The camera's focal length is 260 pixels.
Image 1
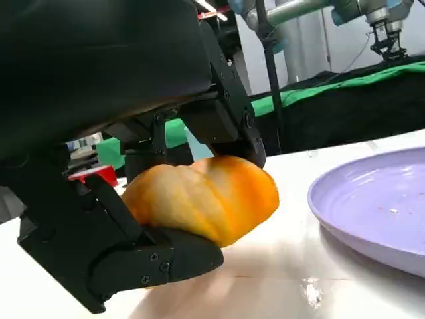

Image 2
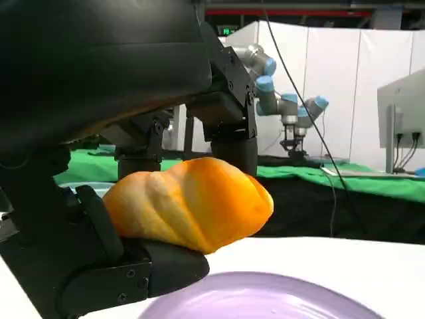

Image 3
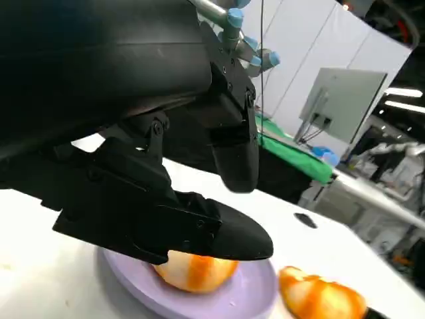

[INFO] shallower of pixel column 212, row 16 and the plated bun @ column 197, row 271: The plated bun @ column 197, row 271
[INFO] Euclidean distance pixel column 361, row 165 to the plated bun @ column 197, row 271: 244.5 centimeters
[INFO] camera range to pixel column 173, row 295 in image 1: 17.5 centimeters
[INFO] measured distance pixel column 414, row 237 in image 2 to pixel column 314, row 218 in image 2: 27.6 centimeters
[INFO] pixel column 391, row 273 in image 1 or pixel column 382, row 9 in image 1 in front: Pixel column 391, row 273 in image 1
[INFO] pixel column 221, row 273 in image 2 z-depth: 26.8 centimeters
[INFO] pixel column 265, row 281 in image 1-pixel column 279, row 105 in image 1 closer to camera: Pixel column 265, row 281 in image 1
